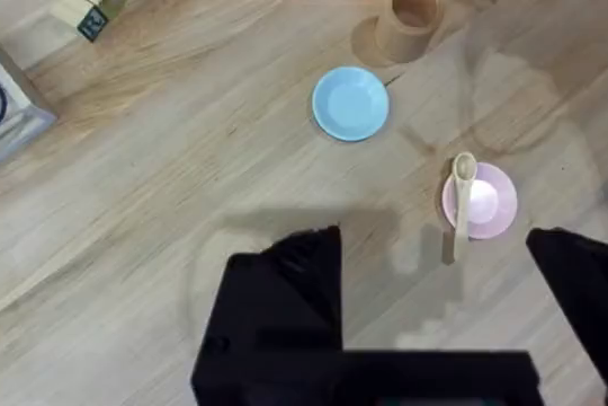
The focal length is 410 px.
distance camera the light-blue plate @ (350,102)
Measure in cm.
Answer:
I'd say 43.0 centimeters.
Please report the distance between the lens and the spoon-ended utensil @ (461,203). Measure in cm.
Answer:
I'd estimate 42.1 centimeters.
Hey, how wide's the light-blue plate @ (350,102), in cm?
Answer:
Something like 8.1 centimeters.
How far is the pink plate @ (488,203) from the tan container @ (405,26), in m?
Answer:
Around 0.195 meters, point to point.
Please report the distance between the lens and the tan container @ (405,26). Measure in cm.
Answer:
The tan container @ (405,26) sits about 38.7 centimeters away.
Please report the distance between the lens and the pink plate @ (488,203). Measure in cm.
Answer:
Looks like 42.8 centimeters.
